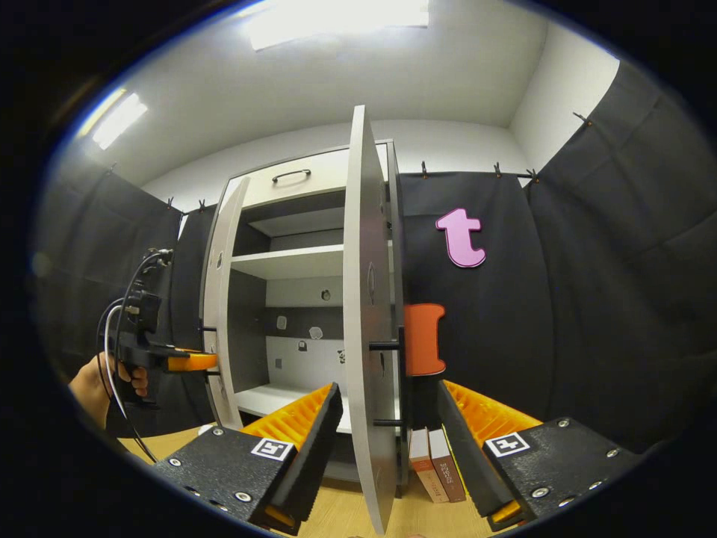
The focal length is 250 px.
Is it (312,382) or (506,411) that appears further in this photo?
(312,382)

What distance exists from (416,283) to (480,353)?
1.379 ft

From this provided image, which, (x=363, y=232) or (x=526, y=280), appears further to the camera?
(x=526, y=280)

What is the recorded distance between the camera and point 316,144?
2174 mm

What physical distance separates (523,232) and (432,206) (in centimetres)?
45.5

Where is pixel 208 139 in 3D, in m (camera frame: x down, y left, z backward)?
(-1.877, 2.004, -2.165)

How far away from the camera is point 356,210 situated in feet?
0.738

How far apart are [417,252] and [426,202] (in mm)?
306

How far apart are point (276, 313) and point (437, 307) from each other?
638 millimetres

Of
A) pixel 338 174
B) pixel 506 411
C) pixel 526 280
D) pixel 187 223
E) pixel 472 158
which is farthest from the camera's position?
pixel 472 158

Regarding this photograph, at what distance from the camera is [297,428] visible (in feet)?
0.302

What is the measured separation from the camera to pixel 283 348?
0.840 m

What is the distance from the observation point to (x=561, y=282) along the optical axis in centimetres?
72.4

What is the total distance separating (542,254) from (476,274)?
34.5 centimetres

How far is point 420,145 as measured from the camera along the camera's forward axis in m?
2.038

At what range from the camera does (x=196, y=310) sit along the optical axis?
1023mm

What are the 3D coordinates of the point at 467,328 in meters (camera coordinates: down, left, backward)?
(0.265, -0.421, -0.839)

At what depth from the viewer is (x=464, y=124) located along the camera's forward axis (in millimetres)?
2048

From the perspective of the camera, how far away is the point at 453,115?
1998mm

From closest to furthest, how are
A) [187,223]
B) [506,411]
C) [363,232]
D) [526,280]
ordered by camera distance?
[506,411]
[363,232]
[526,280]
[187,223]

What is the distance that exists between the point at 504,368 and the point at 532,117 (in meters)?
2.499

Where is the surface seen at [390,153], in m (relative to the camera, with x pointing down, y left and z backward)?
(-0.352, -0.077, -0.570)

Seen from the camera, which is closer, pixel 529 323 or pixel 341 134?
pixel 529 323
